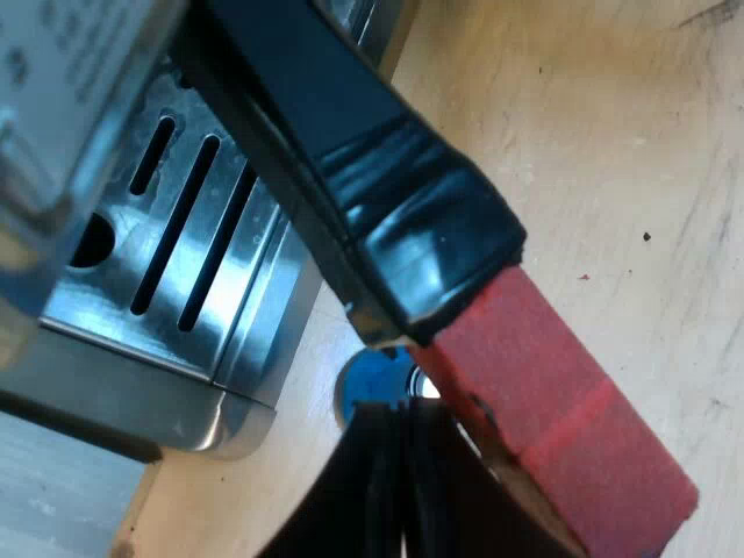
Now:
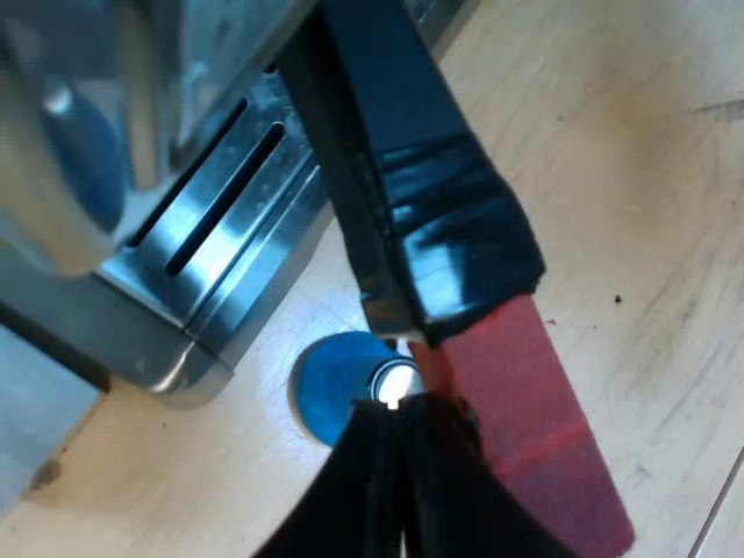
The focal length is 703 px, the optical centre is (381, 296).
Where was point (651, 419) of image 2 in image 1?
[712, 349]
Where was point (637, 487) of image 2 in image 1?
[716, 421]
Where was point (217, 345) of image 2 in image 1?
[250, 388]
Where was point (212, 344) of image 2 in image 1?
[244, 389]
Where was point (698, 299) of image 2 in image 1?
[729, 215]
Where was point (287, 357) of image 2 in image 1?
[326, 382]
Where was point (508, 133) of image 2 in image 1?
[490, 99]
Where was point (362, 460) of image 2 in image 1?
on the gripper
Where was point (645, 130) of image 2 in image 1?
[631, 59]
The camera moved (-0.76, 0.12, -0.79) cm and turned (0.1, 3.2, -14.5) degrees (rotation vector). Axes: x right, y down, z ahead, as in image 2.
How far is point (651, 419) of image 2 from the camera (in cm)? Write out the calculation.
Same point in image 1: (712, 349)
Lens distortion: small
Corrected for the turn = (712, 349) rotated by (-0.1, -3.2, 14.5) degrees = (643, 423)
Disparity in x = 643 - 651 = -8 px, too small to triangulate
Estimated depth ~ 34.8 cm
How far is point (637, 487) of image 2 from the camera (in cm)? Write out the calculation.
Same point in image 1: (716, 421)
Lens distortion: small
Corrected for the turn = (716, 421) rotated by (-0.1, -3.2, 14.5) degrees = (629, 493)
Disparity in x = 629 - 637 = -8 px, too small to triangulate
Estimated depth ~ 34.0 cm
